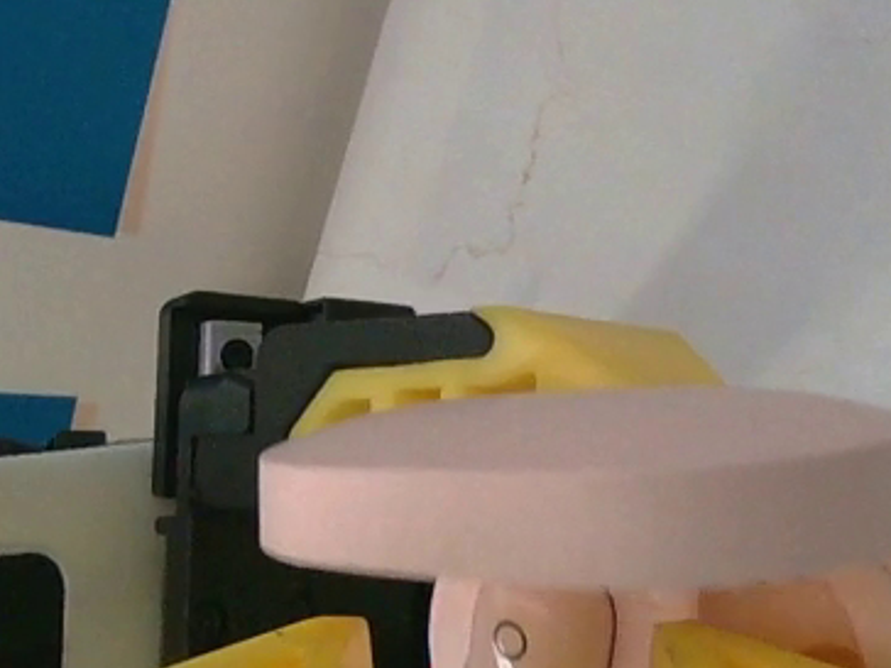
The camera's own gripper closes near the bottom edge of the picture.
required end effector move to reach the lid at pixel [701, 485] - Right: 1 cm; up: 4 cm; back: 2 cm.
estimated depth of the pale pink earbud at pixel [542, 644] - 10 cm.
